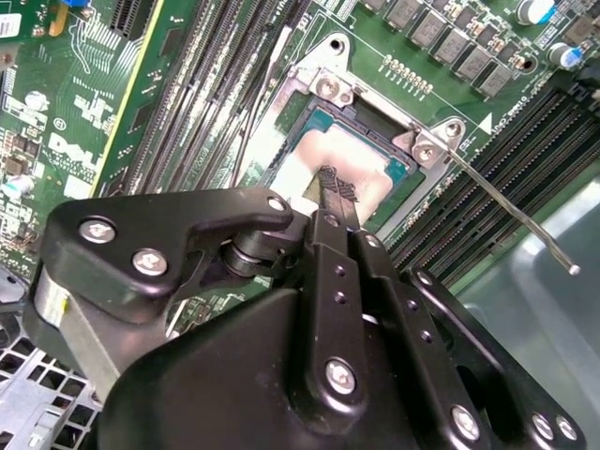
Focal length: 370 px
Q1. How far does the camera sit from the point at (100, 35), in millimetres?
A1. 138 millimeters.

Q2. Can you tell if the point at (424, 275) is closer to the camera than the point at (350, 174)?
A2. Yes.

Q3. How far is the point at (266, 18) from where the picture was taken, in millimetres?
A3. 129 millimeters.

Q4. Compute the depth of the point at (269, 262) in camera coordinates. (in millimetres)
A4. 112 millimeters.

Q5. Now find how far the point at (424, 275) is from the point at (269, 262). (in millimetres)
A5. 50 millimeters.

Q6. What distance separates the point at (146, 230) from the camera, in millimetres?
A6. 77 millimeters.

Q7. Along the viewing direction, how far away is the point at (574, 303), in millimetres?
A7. 140 millimeters.

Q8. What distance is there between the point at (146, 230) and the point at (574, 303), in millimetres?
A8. 153 millimeters.

